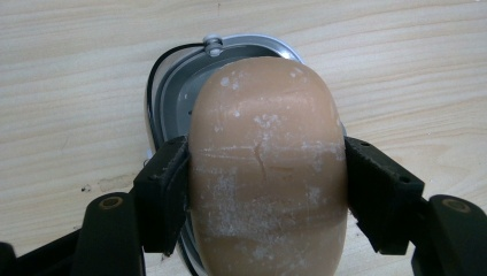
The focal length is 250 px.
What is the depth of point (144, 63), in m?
0.170
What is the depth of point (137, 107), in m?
0.167
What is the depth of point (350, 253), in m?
0.170
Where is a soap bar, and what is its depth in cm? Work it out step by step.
Position in the image: (268, 170)
Opposite edges: (191, 166), (345, 166)
Size in pixels = 345 - 191 = 154 px
Physical size ≈ 5.2 cm
Depth = focal length · physical size / size in pixels = 250 · 5.2 / 154 = 8.4 cm
